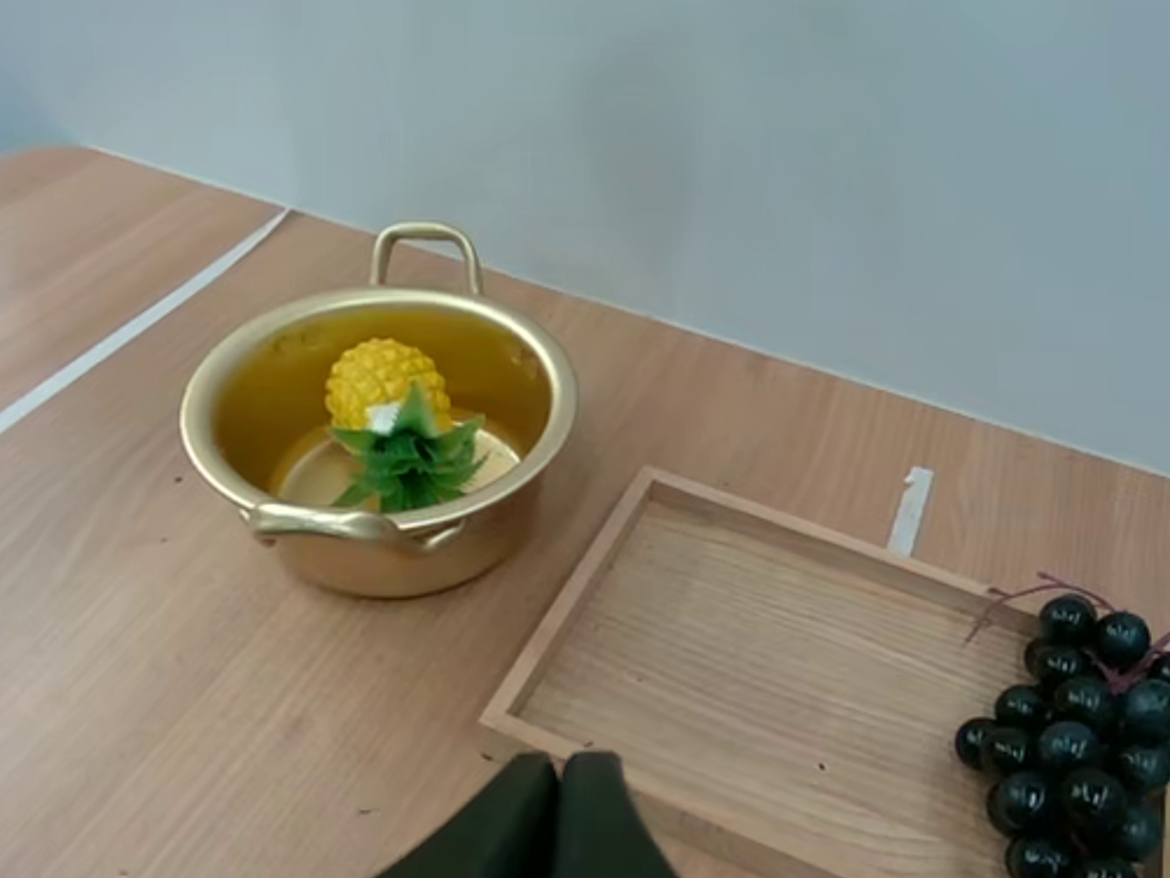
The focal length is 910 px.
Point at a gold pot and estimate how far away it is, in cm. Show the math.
Location: (253, 421)
Edge pixels: (290, 304), (505, 557)
Apparent span = √((505 - 290)² + (557 - 304)²) = 332 px
Actual span ≈ 16.0 cm
Distance from the camera = focal length × actual span / apparent span = 910 × 16.0 / 332 = 43.9 cm
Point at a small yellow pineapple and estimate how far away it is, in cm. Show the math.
Location: (377, 374)
Edge pixels: (328, 384), (444, 384)
Apparent span = 444 - 328 = 116 px
Actual span ≈ 5.3 cm
Distance from the camera = focal length × actual span / apparent span = 910 × 5.3 / 116 = 41.6 cm
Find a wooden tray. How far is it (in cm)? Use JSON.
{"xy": [778, 673], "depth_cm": 38.8}
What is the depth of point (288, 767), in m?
0.35
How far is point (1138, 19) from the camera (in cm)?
36.9
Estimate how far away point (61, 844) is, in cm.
32.3
